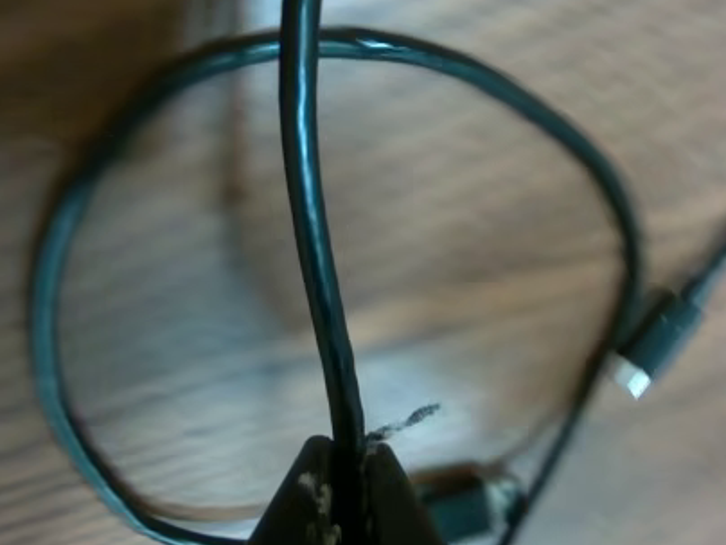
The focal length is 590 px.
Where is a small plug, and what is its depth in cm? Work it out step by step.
Pixel: (665, 330)
Endpoints: (620, 386), (687, 301)
Apparent size = √((687 - 620)² + (386 - 301)²) = 108 px
Actual size ≈ 3.2 cm
Depth = focal length · actual size / apparent size = 590 · 3.2 / 108 = 17.5 cm
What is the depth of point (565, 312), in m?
0.156
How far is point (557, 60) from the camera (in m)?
0.119
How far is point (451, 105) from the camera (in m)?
0.116
